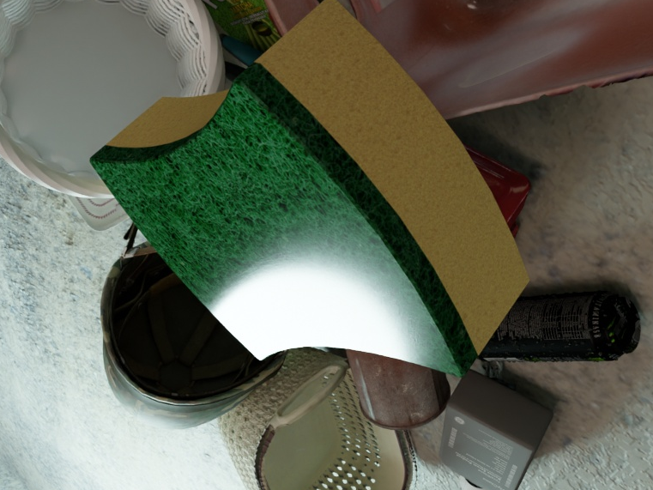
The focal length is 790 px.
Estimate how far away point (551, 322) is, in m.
0.599
